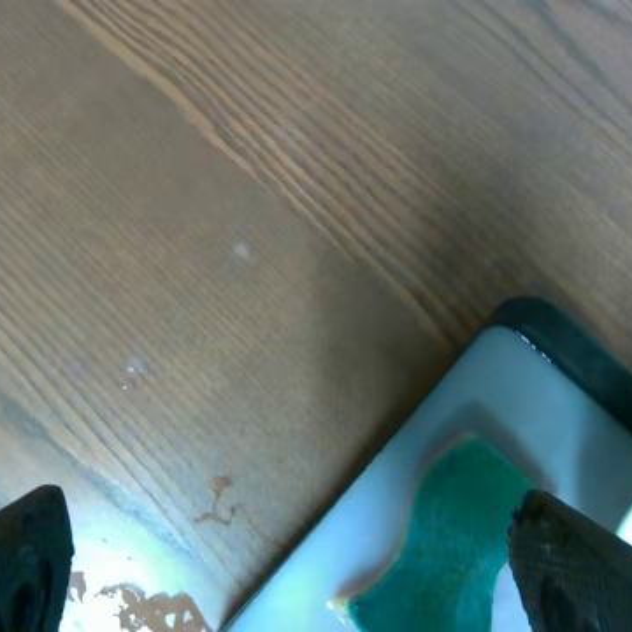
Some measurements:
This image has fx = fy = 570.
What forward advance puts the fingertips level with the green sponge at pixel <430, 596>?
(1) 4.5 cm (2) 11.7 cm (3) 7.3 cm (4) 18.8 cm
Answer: (2) 11.7 cm
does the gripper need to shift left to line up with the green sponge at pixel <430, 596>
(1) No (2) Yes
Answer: (1) No
